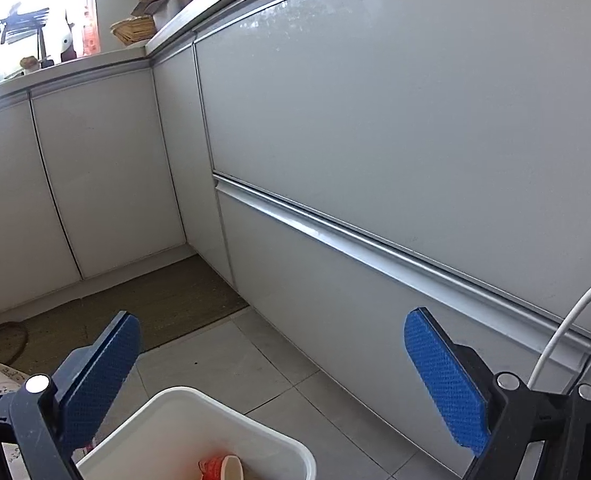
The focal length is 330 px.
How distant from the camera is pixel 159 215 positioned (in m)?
1.028

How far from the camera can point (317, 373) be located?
683 mm

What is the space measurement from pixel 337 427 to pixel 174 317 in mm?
558

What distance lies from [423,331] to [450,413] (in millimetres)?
28

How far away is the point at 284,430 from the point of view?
0.560 m

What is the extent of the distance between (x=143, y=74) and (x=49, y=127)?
0.331 metres

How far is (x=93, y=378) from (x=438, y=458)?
49.7cm

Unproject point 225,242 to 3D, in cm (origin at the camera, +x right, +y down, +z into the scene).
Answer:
(-16.8, 0.8, 78.0)

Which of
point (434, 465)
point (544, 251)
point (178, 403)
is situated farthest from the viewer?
point (434, 465)

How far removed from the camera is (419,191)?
11.43 inches

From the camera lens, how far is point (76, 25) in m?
1.000

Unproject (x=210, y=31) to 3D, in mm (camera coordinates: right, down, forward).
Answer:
(-152, -383, 501)

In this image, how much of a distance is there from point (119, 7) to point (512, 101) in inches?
63.52

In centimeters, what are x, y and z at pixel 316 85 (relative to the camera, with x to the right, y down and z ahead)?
(2.6, -17.7, 35.1)

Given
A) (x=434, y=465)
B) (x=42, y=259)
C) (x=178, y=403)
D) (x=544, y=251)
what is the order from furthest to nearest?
1. (x=42, y=259)
2. (x=434, y=465)
3. (x=178, y=403)
4. (x=544, y=251)

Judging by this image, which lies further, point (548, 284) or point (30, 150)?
point (30, 150)

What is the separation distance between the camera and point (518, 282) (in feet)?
0.751

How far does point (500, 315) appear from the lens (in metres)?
0.251

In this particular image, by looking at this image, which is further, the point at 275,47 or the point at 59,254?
the point at 59,254

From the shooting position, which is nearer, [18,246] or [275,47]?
[275,47]

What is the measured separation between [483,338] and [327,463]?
392 millimetres

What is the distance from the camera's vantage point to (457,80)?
0.713ft

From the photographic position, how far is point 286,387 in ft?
2.163
